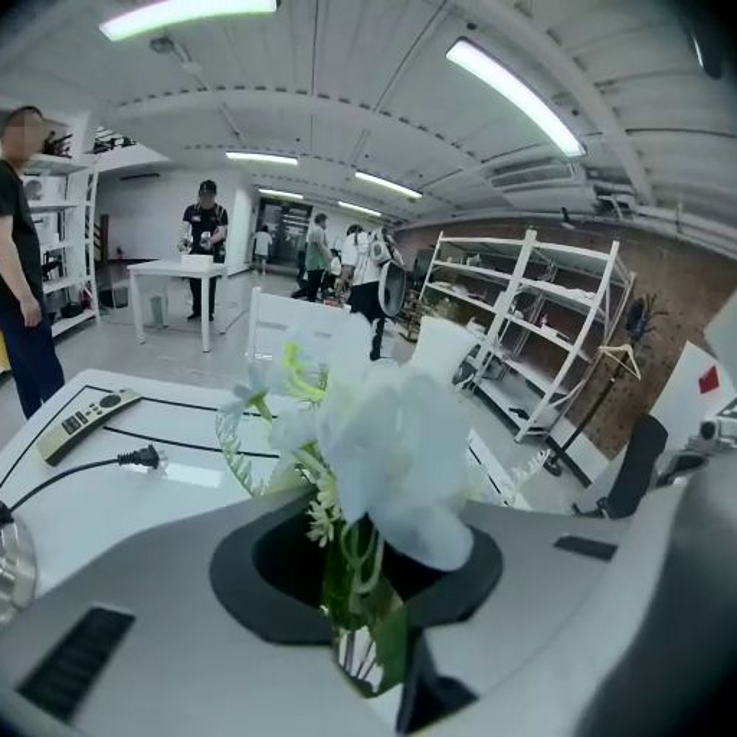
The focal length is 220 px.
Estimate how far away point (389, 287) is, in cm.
178.4
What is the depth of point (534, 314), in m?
2.107
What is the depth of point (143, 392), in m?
0.270
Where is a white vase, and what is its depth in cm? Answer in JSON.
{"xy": [445, 341], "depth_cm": 18.9}
